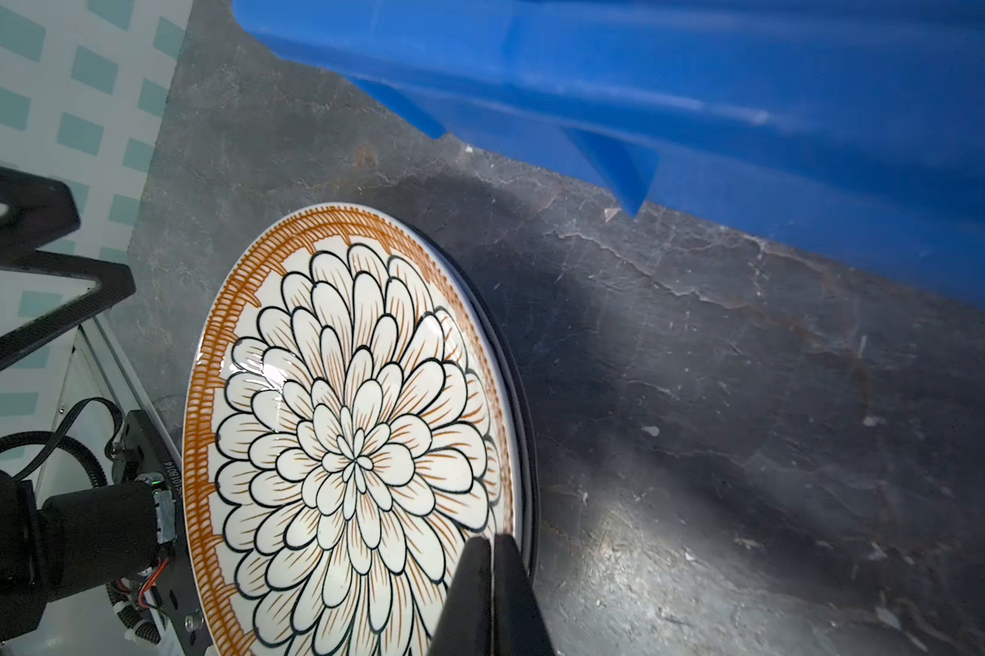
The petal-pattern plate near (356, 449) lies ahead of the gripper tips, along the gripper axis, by 8.9 centimetres.
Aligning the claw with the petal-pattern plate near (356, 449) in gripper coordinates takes 6.3 centimetres left and 4.5 centimetres down.
